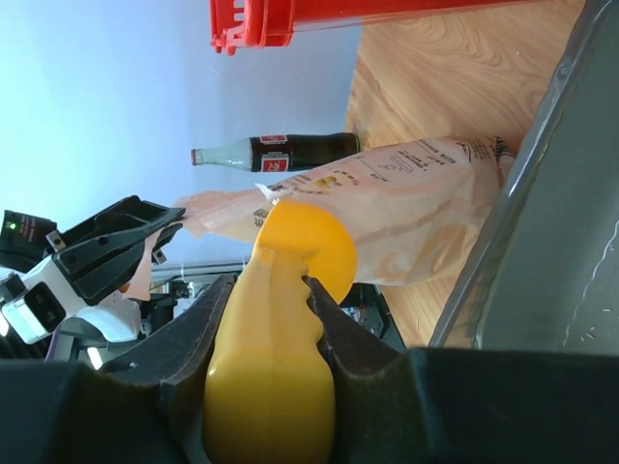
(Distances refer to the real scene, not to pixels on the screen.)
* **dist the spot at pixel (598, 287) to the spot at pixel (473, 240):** 0.084 m.
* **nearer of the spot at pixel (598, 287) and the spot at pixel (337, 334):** The spot at pixel (337, 334).
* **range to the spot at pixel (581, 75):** 0.220 m.
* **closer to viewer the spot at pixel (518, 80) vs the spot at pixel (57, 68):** The spot at pixel (518, 80).
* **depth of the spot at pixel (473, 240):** 0.339 m.
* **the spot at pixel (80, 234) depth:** 0.384 m.
